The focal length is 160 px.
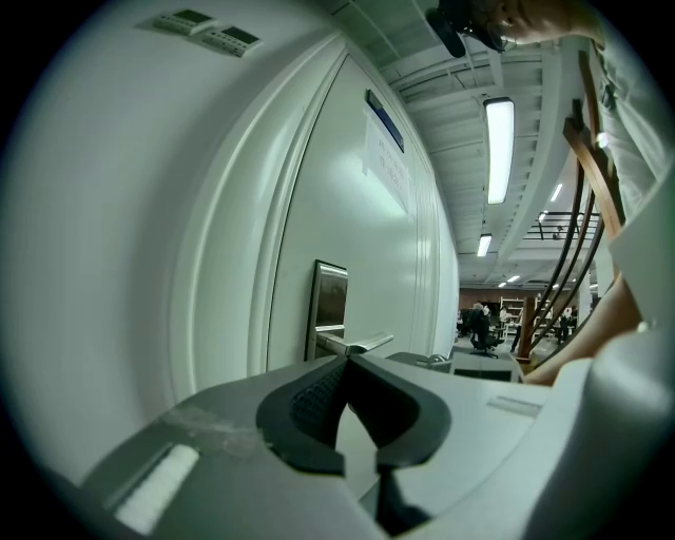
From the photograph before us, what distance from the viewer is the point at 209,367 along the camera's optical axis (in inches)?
4.41

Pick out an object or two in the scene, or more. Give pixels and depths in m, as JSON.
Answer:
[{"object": "paper notice", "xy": [385, 158], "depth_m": 0.421}, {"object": "plate", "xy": [329, 305], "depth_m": 0.244}]

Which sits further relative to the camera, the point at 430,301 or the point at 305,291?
the point at 430,301

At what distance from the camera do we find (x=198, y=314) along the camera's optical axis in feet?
0.36

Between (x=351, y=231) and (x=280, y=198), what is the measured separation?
0.15m

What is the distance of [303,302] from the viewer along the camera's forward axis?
22.1cm

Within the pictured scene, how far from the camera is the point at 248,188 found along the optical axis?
14.6cm

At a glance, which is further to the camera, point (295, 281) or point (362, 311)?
point (362, 311)

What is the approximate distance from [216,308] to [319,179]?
23.0 centimetres

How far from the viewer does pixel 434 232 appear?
84.7cm

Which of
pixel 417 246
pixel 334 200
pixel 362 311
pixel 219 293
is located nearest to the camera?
pixel 219 293

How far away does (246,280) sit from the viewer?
0.15m

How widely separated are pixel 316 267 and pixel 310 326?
8.7 centimetres

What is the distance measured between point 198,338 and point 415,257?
636mm

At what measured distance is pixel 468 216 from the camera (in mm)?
1813

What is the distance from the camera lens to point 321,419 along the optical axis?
68mm

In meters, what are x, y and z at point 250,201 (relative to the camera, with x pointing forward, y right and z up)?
(0.151, -0.096, 0.075)

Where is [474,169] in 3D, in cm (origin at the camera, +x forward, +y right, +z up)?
(110.7, 130.2, 99.6)
